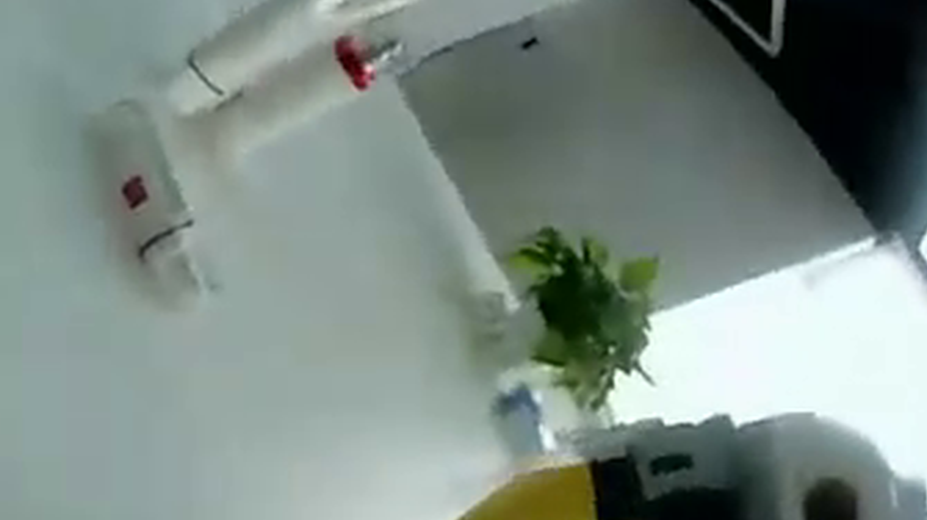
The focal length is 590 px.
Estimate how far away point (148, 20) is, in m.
0.333
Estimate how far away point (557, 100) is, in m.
3.158
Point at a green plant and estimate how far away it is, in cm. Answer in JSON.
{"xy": [590, 305], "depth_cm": 113.1}
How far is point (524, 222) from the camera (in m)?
2.946
